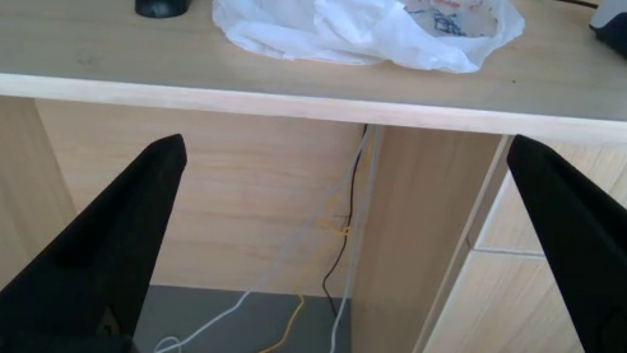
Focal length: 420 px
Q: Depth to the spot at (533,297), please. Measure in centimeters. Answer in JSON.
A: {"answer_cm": 43.1}
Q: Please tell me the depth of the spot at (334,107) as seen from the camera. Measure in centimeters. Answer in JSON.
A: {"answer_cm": 29.4}
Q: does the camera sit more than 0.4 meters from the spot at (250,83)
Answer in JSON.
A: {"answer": false}
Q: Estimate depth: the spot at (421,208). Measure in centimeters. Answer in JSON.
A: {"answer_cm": 54.3}
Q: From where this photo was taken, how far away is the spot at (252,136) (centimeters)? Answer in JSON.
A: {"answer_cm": 86.2}
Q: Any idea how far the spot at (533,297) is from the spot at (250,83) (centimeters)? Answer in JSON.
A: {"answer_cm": 36.0}
